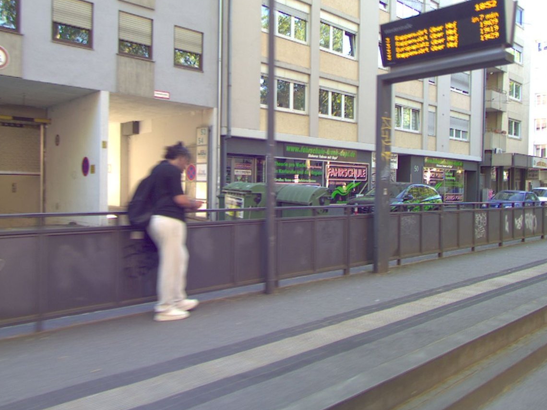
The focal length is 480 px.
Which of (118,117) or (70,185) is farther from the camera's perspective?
(118,117)

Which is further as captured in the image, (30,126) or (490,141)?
(490,141)

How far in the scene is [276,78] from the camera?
543 centimetres

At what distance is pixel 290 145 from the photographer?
63.1 feet

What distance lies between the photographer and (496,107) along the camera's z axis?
34.6 m

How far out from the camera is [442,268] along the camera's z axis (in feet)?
24.1

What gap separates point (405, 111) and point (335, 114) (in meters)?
6.25

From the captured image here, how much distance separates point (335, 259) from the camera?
6.66 metres

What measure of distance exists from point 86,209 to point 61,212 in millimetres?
252

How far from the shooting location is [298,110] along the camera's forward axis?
64.1 ft

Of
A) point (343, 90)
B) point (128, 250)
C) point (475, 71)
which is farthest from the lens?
point (475, 71)

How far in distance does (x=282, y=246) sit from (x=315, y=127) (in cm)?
1472

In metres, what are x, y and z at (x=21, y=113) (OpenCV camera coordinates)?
(-8.86, -3.08, 15.90)

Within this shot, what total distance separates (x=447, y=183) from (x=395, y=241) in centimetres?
2288

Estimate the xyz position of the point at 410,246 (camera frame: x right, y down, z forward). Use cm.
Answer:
(222, 65, 810)

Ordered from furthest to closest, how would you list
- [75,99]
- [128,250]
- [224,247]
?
[75,99] → [224,247] → [128,250]

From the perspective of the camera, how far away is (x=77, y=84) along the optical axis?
12.9 metres

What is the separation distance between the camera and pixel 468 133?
3104cm

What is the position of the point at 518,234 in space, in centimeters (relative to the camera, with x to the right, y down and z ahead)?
(560, 63, 1158)

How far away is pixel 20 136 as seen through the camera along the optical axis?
737 inches

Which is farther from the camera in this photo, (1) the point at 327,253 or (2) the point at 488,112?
(2) the point at 488,112

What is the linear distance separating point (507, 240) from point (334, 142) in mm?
10284

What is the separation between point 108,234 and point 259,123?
14098mm
